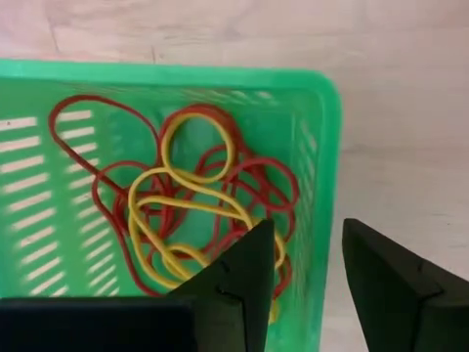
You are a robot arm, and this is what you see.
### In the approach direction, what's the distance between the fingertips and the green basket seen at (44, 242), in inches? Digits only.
0.6

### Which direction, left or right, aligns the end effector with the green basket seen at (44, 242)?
left

